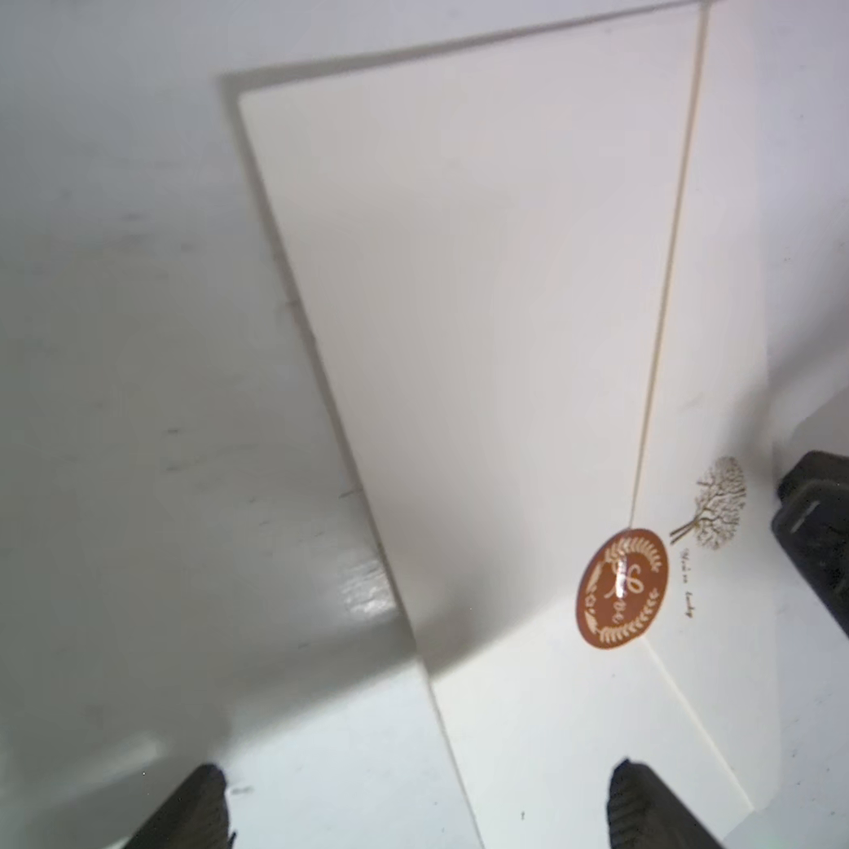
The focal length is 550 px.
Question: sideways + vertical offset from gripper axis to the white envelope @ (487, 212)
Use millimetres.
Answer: right: 9 mm and up: 84 mm

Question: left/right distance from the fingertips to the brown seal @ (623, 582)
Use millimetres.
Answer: right: 47 mm

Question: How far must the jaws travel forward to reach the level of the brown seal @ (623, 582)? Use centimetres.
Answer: 4.7 cm

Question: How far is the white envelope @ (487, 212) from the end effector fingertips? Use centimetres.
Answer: 9.4 cm

